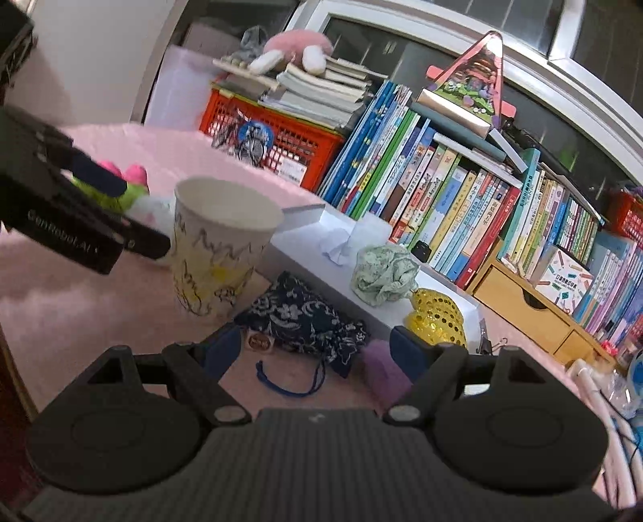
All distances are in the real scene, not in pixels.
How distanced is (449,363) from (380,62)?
94.3 cm

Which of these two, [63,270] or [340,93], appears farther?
[340,93]

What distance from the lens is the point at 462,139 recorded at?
0.500m

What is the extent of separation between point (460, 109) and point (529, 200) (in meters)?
0.232

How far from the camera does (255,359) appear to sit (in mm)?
196

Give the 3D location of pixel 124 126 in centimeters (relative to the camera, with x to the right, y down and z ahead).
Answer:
(-40.0, -26.8, 48.6)

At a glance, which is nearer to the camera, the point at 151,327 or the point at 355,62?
the point at 151,327

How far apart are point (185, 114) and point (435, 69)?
23.84 inches

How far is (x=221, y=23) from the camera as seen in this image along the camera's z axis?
54.6cm

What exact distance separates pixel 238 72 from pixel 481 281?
66.1 centimetres

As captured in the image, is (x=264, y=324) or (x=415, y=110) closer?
(x=264, y=324)

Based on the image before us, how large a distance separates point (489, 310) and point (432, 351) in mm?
494

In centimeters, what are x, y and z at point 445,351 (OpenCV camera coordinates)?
(4.1, 3.1, 8.6)

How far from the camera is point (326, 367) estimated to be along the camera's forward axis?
0.218m

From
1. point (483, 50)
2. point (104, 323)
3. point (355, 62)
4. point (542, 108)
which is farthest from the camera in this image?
point (355, 62)

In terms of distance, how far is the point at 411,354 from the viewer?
0.103 metres

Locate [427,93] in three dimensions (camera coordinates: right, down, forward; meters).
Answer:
(0.223, -0.329, 0.517)

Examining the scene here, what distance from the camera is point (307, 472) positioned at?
40 millimetres

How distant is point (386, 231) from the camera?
40.0 cm

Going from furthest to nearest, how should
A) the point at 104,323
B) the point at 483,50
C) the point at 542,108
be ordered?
the point at 542,108
the point at 483,50
the point at 104,323

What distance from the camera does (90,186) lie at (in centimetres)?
18.2

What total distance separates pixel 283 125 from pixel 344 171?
0.538ft

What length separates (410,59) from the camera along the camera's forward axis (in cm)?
71.5
